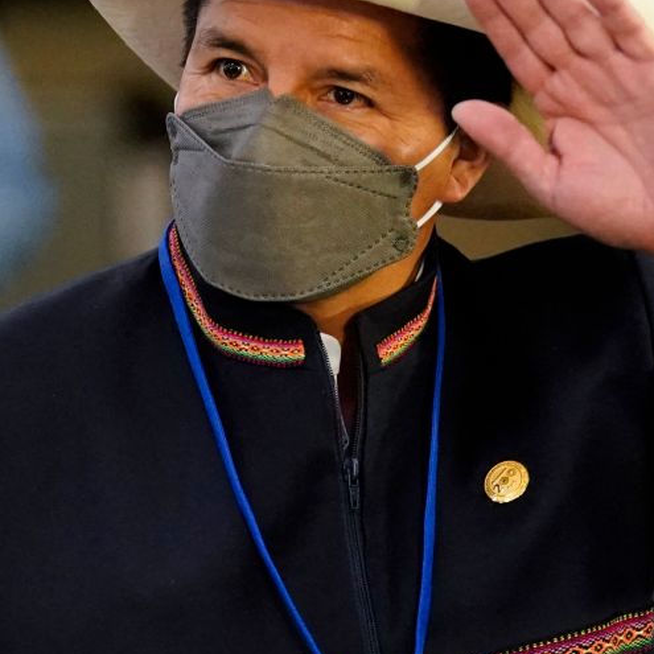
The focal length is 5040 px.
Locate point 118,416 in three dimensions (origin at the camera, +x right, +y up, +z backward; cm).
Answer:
(-14, -6, -337)

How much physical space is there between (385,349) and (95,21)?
7236 mm

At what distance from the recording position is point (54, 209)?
9.70 metres

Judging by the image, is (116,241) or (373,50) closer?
(373,50)

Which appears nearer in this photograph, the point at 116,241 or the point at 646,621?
the point at 646,621

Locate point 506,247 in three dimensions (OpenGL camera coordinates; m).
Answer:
(0.14, 0.06, -3.95)

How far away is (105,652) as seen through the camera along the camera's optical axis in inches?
128

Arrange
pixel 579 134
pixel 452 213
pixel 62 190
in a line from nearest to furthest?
pixel 579 134 → pixel 452 213 → pixel 62 190

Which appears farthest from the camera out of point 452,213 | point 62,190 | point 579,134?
point 62,190

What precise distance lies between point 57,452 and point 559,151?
15.5 inches

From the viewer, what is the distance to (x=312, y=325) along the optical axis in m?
3.38

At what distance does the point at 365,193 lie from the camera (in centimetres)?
333

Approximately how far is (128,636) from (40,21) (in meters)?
7.28

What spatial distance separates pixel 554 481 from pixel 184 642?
0.31m

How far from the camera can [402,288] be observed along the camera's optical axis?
3490 mm

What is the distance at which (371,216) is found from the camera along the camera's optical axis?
11.0ft

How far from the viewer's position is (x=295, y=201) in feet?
10.7

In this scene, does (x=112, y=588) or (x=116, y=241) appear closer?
(x=112, y=588)

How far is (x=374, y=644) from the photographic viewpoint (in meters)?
3.26

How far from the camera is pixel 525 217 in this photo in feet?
12.6

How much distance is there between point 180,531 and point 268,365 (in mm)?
149

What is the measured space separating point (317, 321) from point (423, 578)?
0.73ft

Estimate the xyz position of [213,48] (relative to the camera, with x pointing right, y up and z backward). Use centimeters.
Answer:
(-8, 19, -340)
